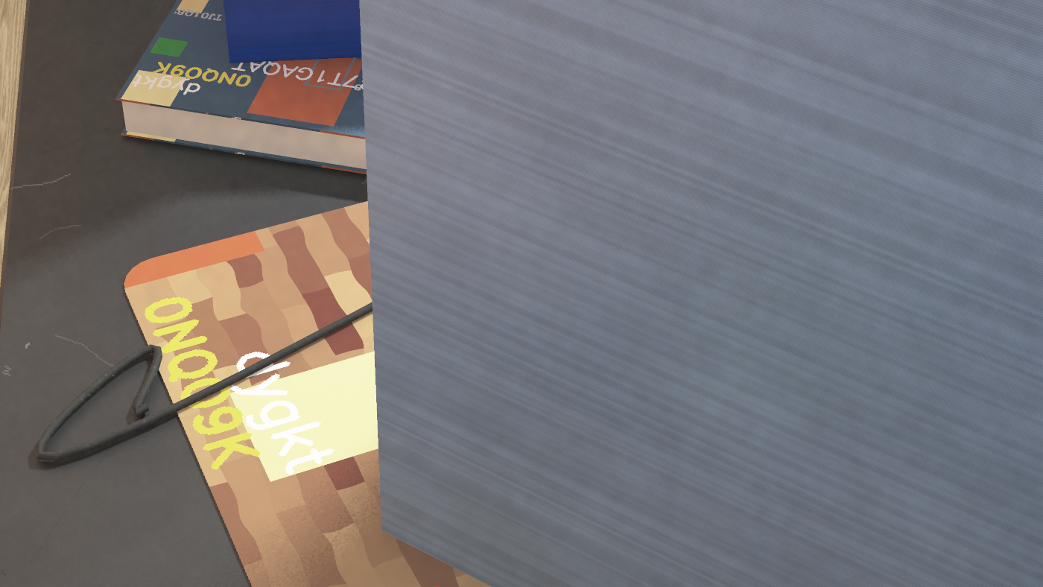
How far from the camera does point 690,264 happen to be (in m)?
0.483

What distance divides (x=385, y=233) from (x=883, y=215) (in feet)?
0.525

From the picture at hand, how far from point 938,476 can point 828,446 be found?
0.099 ft

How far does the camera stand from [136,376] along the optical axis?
68.8cm

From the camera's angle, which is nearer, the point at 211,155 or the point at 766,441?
the point at 766,441

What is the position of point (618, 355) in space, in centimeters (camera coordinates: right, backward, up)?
(2.6, -51.9, -1.7)

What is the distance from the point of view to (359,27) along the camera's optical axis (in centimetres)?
78.8

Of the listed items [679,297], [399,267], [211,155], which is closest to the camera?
[679,297]

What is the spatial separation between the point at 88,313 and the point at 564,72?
305mm

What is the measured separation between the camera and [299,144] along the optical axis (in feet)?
2.537

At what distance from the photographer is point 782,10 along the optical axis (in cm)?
42.1

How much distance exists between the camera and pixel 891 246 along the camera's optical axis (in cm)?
44.3

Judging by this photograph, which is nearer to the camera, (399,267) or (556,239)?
(556,239)

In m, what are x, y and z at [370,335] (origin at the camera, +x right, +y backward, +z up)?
(-0.056, -0.705, -0.016)

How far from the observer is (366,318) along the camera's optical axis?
2.334ft

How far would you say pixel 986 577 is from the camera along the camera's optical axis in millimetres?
491

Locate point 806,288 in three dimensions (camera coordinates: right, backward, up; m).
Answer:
(0.070, -0.466, 0.001)

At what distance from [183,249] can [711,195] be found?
1.071 feet

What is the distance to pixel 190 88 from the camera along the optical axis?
781 millimetres

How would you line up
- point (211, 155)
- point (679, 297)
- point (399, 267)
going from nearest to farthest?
point (679, 297) < point (399, 267) < point (211, 155)

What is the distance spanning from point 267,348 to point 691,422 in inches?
8.99

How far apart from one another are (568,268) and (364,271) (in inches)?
9.17
